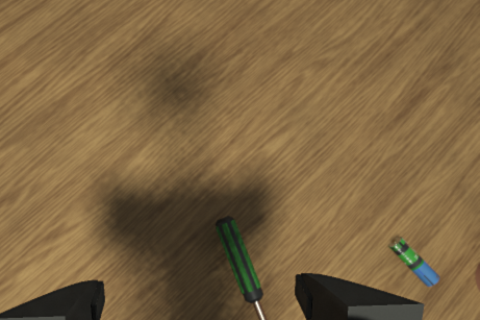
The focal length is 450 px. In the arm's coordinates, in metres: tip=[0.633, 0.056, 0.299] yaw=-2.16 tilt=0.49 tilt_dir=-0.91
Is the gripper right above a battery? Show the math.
Battery: pixel (413, 262)
Going straight down, the gripper lands at: (151, 274)
Error right in the picture ≈ 0.235 m
Error up in the picture ≈ 0.002 m
Picture right, in the arm's axes = (cos(yaw), sin(yaw)) = (cos(-2.16), sin(-2.16)) = (-0.556, -0.831)
Picture up, in the arm's axes = (-sin(yaw), cos(yaw)) = (0.831, -0.556)
Move = error right × picture right + error up × picture up = 0.235 × (-0.556, -0.831) + 0.002 × (0.831, -0.556) = (-0.129, -0.196) m
Goal = tip + move = (0.633, 0.056) + (-0.129, -0.196) = (0.504, -0.140) m
Length of the move = √((-0.129)² + (-0.196)²) = 0.235 m
Lined up (within 0.02 m)? 0.235 ≥ 0.02, so no
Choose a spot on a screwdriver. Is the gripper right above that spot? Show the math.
Screwdriver: pixel (242, 266)
Going straight down, the gripper lands at: (151, 274)
Error right in the picture ≈ 0.073 m
Error up in the picture ≈ 0.003 m
Picture right, in the arm's axes = (cos(yaw), sin(yaw)) = (cos(-2.16), sin(-2.16)) = (-0.556, -0.831)
Picture up, in the arm's axes = (-sin(yaw), cos(yaw)) = (0.831, -0.556)
Move = error right × picture right + error up × picture up = 0.073 × (-0.556, -0.831) + 0.003 × (0.831, -0.556) = (-0.038, -0.062) m
Goal = tip + move = (0.633, 0.056) + (-0.038, -0.062) = (0.595, -0.006) m
Length of the move = √((-0.038)² + (-0.062)²) = 0.073 m
Lined up (within 0.02 m)? 0.073 ≥ 0.02, so no
